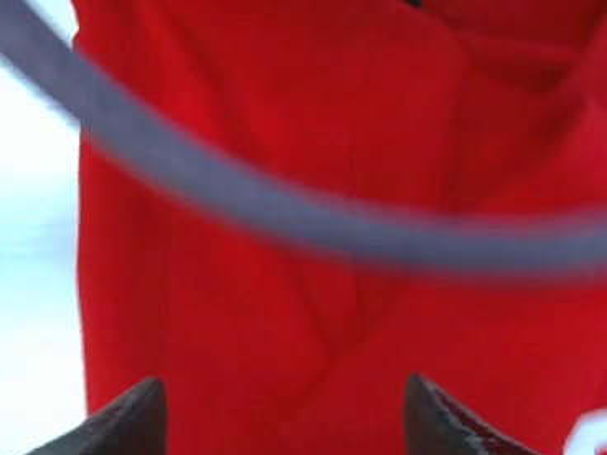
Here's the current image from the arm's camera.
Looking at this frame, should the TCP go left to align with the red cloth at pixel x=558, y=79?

no

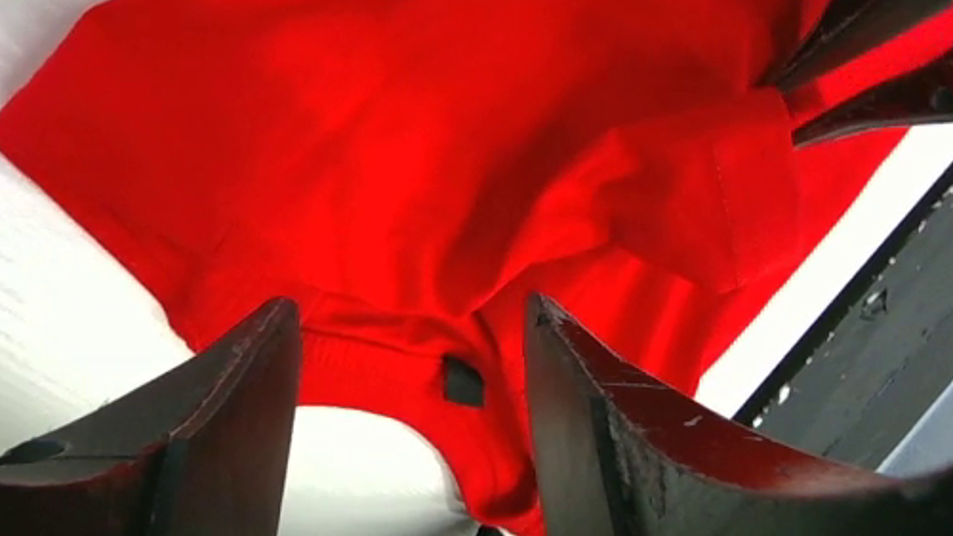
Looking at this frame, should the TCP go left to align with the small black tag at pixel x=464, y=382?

no

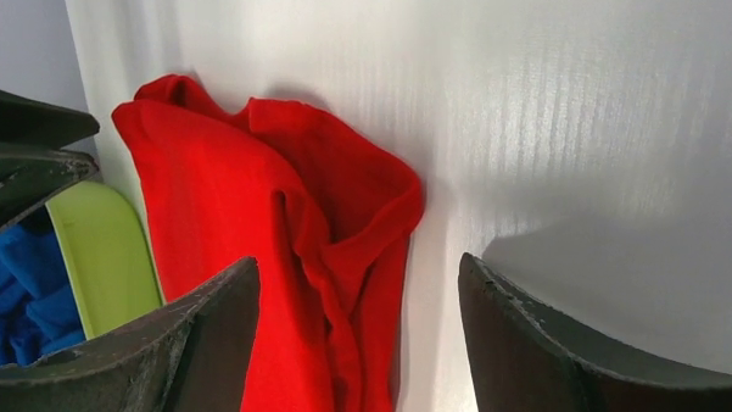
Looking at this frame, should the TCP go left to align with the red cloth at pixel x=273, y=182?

yes

